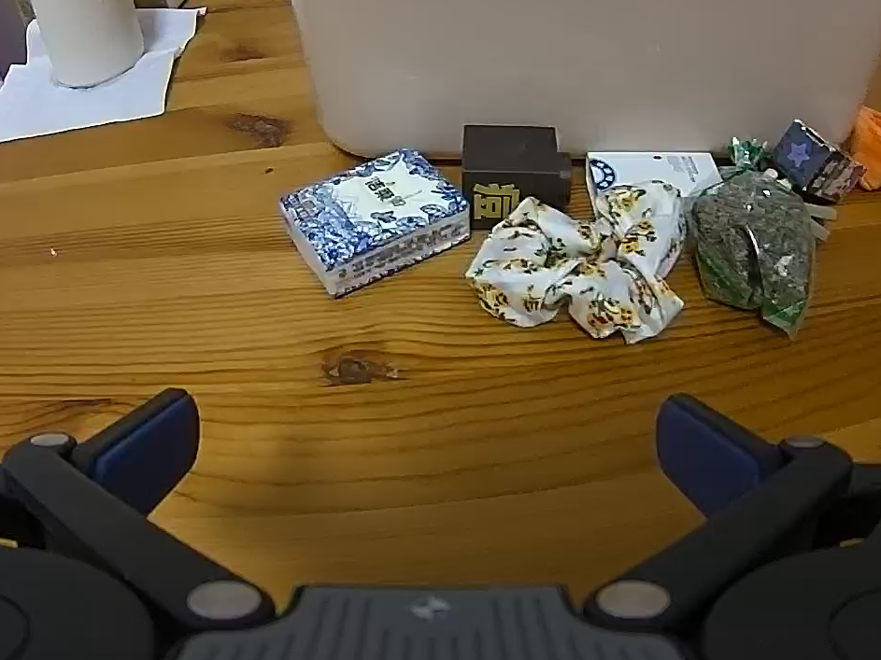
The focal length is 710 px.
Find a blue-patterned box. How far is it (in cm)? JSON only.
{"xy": [390, 214], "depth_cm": 27.4}
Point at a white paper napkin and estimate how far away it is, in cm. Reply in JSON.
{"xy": [32, 104], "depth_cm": 39.1}
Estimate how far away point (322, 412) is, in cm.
23.8
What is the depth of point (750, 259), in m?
0.250
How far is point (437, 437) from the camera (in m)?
0.229
